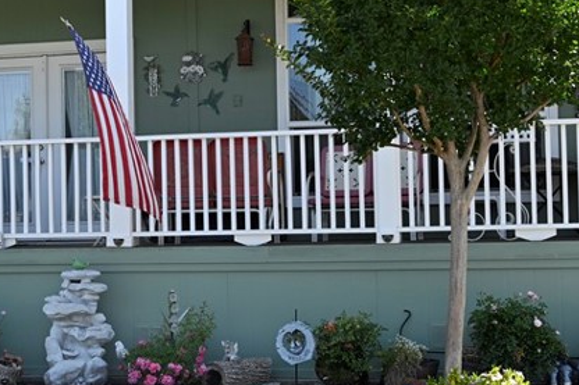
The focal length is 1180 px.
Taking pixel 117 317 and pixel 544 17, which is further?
pixel 117 317

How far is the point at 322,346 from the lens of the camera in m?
9.35

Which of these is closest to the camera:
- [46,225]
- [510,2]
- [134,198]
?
[510,2]

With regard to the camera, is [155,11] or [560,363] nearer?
[560,363]

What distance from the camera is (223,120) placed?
39.6ft

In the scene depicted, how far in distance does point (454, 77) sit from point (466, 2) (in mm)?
449

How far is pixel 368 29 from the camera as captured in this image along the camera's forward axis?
721 centimetres

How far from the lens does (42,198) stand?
40.5ft

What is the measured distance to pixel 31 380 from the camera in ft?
33.2

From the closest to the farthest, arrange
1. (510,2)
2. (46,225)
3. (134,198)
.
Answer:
1. (510,2)
2. (134,198)
3. (46,225)

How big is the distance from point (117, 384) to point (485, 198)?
11.5 ft

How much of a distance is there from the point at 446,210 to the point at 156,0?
3.90 m

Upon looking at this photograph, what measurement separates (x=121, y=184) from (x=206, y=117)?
118 inches

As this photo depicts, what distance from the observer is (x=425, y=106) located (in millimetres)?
7372

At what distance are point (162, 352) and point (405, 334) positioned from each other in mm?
2022

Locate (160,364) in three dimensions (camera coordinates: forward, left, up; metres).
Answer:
(9.54, 1.04, -1.40)

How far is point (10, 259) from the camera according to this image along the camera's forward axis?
1026cm

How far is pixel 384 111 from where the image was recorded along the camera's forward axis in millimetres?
7622

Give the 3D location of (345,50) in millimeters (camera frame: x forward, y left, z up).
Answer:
(7305, -343, 872)

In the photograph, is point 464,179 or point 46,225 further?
point 46,225

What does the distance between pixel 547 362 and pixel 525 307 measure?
0.44m

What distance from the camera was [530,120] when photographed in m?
7.76

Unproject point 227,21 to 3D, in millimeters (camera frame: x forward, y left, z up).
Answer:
(12070, 636, 1754)
